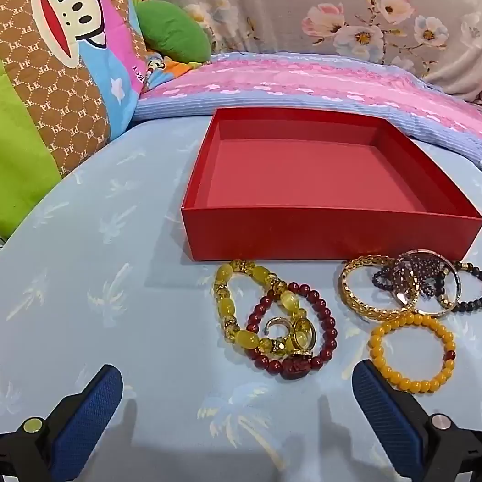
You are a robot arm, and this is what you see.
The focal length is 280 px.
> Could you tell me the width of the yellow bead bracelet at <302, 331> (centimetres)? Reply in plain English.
5.8cm or so.
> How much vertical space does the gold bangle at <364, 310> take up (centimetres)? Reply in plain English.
Its top is 1.5cm up.
